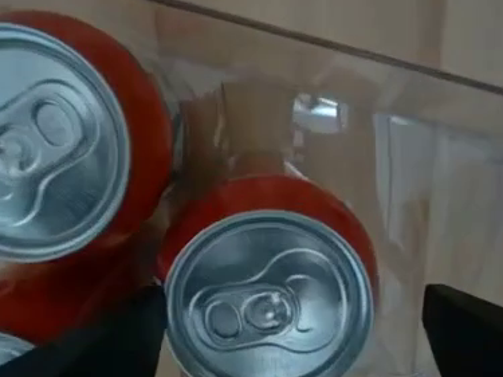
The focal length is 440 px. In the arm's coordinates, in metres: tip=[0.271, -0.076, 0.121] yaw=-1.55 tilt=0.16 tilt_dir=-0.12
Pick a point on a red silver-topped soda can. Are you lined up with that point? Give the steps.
Red silver-topped soda can: at (272, 303)
Spot straight below the gripper: (289, 302)
Gap right in the image ≈ -0.004 m
Gap up in the image ≈ -0.001 m
Image right, in the arm's axes = (cos(yaw), sin(yaw)) = (cos(-1.55), sin(-1.55)) = (0.021, -1.000)
Image up, in the arm's axes = (-sin(yaw), cos(yaw)) = (1.000, 0.021)
Move = gap right × image right + gap up × image up = -0.004 × (0.021, -1.000) + (-0.001) × (1.000, 0.021) = (-0.001, 0.004) m
New position = tip + move = (0.271, -0.076) + (-0.001, 0.004) = (0.270, -0.072) m
Distance to move = √((-0.001)² + 0.004²) = 0.004 m
Lined up (within 0.02 m)? 0.004 < 0.02, so yes
